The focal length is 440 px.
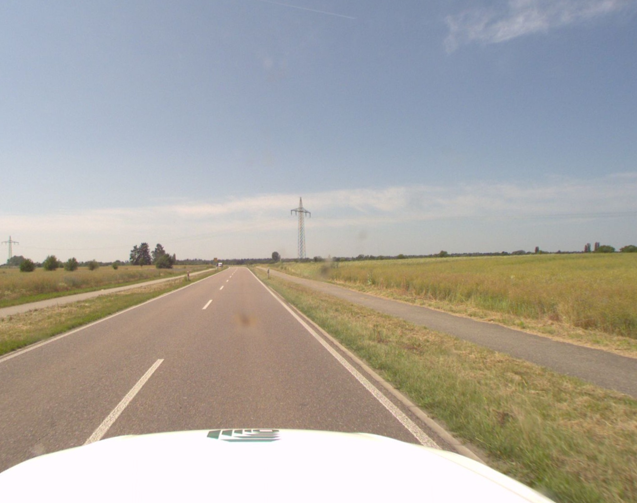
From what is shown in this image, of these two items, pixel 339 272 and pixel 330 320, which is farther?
pixel 339 272

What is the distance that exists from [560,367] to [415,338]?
91.6 inches

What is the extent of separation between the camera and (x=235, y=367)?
20.9 feet

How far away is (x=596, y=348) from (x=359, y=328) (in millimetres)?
4726

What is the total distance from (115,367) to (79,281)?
1169 inches

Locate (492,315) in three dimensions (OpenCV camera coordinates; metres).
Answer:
(5.20, 1.99, 15.01)

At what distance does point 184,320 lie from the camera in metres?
11.5

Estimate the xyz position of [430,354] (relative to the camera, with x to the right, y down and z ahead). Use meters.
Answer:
(1.71, 1.64, 7.53)

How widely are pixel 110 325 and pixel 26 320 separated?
436cm

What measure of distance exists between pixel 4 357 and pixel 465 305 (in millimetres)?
16037

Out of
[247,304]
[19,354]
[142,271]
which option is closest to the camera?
[19,354]

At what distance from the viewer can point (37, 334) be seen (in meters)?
8.83

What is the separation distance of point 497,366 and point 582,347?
3.94 m

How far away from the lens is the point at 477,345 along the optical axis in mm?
9491

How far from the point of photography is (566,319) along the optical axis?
44.4 ft

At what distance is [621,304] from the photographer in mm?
12555

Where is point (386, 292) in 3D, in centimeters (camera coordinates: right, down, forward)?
(341, 221, 2504)

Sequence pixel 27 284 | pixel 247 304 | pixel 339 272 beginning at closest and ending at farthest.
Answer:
pixel 247 304 < pixel 27 284 < pixel 339 272

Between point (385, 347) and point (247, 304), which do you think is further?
point (247, 304)

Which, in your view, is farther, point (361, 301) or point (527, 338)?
point (361, 301)

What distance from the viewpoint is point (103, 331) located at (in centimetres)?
959

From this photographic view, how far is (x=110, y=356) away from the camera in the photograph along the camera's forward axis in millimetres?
6887

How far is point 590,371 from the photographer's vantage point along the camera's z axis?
7932 mm
